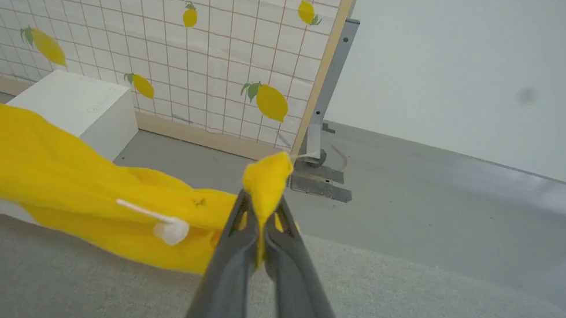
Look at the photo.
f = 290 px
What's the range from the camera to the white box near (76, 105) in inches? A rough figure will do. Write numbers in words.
twenty-five inches
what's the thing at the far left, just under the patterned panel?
It's a plain white box-like block, partly behind the yellow cloth.
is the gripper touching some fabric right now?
yes, it looks like it
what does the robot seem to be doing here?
picking up or handling a yellow cloth
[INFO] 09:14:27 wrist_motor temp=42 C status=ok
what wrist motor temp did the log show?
42 C
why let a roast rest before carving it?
Resting lets the juices settle back into the meat so less runs out when you cut it.
